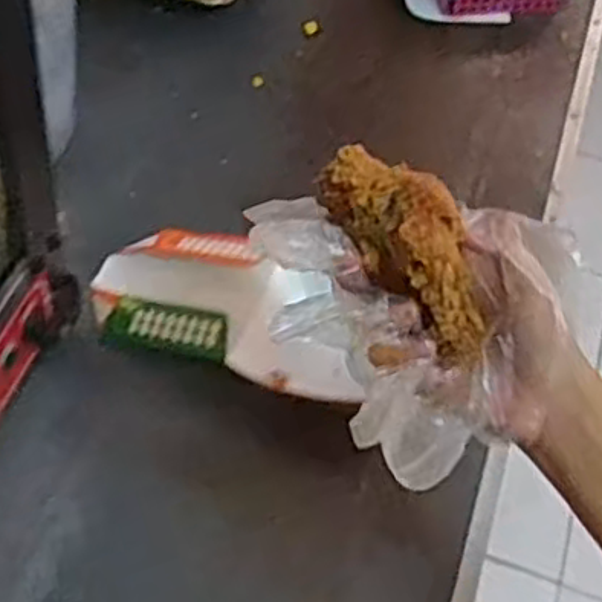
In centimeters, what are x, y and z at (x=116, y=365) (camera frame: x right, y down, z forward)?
(-12.3, 4.3, 62.1)

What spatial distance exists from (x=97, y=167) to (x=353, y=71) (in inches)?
10.02

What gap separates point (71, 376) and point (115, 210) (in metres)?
0.161

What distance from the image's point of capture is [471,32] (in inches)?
34.85

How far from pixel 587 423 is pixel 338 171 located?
0.532ft

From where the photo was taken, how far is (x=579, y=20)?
901mm

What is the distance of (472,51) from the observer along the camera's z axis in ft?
2.862

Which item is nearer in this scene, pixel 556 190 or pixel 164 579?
pixel 164 579

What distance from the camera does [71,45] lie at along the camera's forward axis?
69.8 centimetres

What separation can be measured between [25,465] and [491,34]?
1.913ft

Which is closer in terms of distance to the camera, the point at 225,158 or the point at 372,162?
the point at 372,162

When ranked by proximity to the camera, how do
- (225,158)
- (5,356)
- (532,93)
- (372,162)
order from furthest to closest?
(532,93) > (225,158) > (5,356) > (372,162)

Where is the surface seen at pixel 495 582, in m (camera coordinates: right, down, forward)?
(0.258, 0.373, 1.275)

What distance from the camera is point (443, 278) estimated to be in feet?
1.350

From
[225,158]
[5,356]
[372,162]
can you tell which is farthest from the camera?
[225,158]

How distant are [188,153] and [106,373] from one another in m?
0.224

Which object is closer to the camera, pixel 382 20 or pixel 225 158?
pixel 225 158

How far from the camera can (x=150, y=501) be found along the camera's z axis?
602 mm

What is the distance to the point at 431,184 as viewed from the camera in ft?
1.362

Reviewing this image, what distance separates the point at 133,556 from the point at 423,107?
45.8 centimetres

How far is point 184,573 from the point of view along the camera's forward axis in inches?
23.23

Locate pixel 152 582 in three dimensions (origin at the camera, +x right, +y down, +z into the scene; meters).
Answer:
(-0.093, 0.174, 0.587)

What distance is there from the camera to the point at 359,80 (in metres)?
0.836
